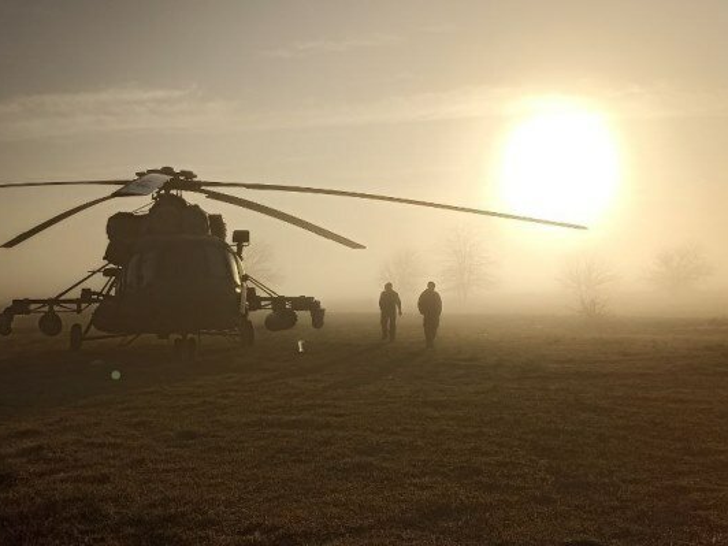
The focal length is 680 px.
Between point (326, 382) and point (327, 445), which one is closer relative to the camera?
point (327, 445)

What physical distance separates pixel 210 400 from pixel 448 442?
5018 mm

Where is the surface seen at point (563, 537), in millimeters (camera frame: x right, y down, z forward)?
(1649, 2195, 5747)

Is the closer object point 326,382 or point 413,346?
point 326,382

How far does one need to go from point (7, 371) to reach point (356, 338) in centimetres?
1321

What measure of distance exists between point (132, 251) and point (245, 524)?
37.5ft

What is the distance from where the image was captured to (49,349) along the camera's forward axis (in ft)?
73.7

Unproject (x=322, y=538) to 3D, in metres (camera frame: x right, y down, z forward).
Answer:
(-0.34, 2.16, 5.56)

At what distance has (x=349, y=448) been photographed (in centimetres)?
868

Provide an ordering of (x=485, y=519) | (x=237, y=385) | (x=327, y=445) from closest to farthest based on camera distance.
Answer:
(x=485, y=519) < (x=327, y=445) < (x=237, y=385)

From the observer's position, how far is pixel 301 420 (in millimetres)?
10417

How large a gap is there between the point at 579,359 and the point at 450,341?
7243 mm

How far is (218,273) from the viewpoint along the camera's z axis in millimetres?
15575

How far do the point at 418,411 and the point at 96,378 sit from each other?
8033mm

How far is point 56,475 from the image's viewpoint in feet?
24.0

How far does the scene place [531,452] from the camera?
8605 millimetres

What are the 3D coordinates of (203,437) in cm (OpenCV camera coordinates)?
(-221, 226, 932)

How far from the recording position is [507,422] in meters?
10.4

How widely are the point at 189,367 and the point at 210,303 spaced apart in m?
2.56

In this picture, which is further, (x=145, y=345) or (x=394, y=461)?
(x=145, y=345)

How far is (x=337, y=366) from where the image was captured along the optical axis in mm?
17657

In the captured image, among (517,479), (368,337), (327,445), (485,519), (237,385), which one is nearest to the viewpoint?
(485,519)

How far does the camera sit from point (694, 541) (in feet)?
18.8
